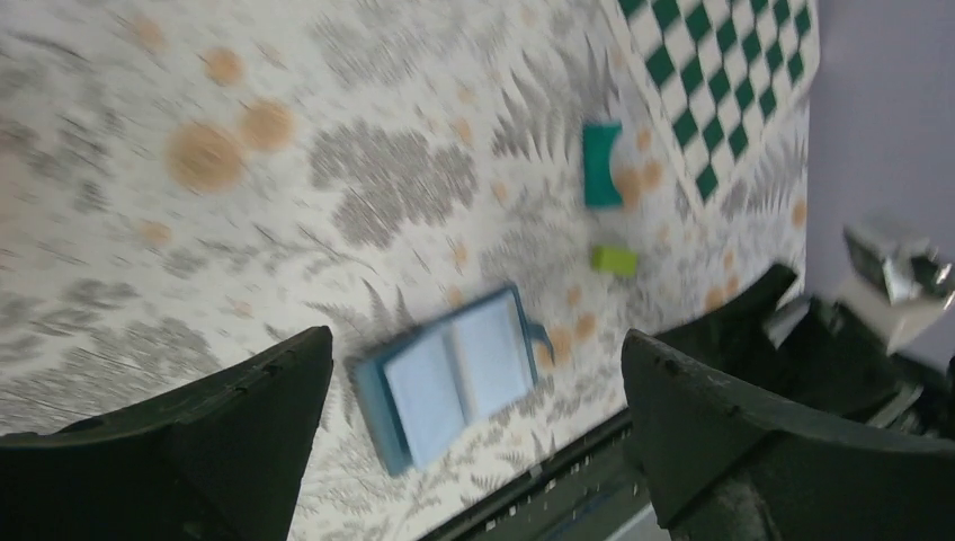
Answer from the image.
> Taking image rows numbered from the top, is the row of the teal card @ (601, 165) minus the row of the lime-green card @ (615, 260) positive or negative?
negative
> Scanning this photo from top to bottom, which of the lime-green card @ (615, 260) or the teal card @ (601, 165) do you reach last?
the lime-green card
